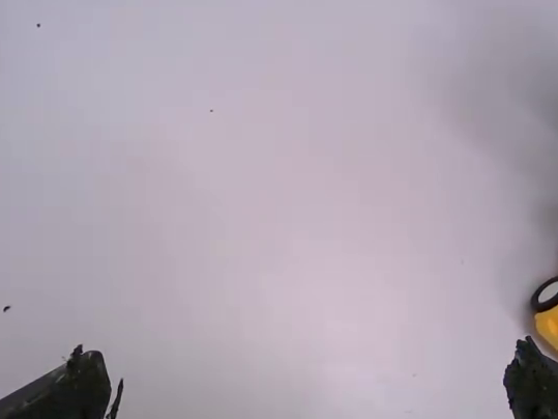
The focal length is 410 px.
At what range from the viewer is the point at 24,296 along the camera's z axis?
0.664 ft

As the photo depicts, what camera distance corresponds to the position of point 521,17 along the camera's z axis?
1.072ft

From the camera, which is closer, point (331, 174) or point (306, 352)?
point (306, 352)

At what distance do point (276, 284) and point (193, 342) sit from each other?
0.052 m

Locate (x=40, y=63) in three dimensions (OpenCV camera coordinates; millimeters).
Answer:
(-143, -87, 253)

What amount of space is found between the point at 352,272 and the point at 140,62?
0.185m

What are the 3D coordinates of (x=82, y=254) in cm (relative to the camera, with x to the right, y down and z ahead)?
(-10.2, 2.4, 21.3)

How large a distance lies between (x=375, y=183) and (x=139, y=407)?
178 millimetres

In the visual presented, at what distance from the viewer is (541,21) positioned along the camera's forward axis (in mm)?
329

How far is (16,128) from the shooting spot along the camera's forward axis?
235mm

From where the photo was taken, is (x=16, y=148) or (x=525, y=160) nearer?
(x=16, y=148)

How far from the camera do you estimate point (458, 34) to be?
309 mm

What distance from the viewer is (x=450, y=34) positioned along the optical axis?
30.8 centimetres

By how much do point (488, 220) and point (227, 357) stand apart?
18.1cm

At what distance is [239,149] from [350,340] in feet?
0.420

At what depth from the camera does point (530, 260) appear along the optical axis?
245 mm

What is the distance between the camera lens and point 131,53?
10.41 inches

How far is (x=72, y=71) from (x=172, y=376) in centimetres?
19.0

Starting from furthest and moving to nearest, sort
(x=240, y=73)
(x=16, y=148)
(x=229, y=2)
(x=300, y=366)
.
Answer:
(x=229, y=2) > (x=240, y=73) > (x=16, y=148) > (x=300, y=366)

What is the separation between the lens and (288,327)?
0.212m

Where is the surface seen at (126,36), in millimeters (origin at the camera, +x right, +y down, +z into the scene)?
(-98, -111, 269)

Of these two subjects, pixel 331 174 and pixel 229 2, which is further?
pixel 229 2

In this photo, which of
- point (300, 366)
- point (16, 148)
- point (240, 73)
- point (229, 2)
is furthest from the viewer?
point (229, 2)
